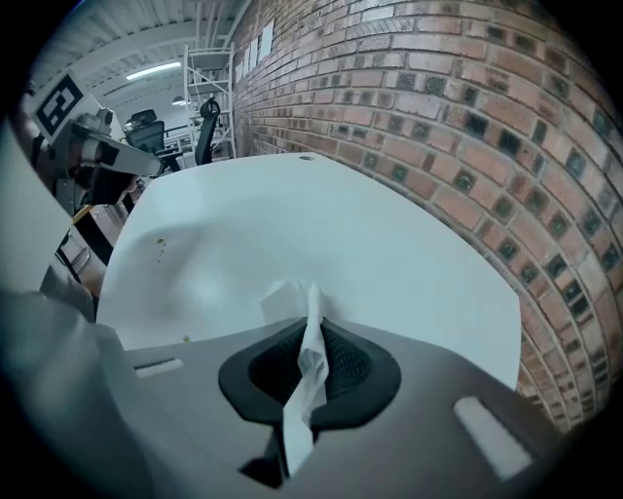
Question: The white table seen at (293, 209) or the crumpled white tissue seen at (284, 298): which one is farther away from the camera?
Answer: the white table

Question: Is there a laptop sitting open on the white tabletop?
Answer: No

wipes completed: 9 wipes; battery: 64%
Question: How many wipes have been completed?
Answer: 9 wipes

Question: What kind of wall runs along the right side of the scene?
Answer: A brick wall

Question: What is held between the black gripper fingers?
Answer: A crumpled white tissue

